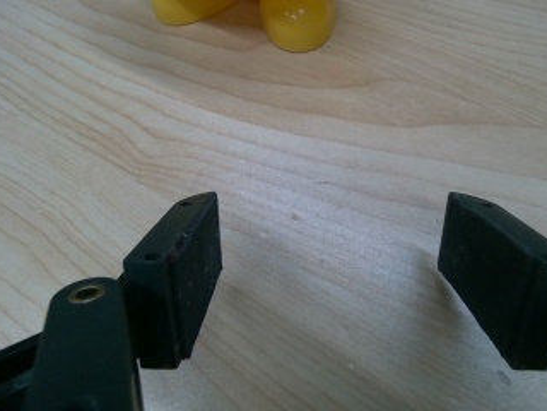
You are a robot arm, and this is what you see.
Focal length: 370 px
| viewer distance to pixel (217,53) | 6.4 inches |
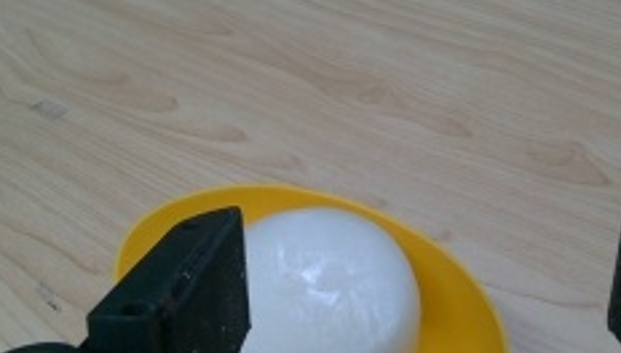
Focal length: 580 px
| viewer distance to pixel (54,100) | 13.7 inches |
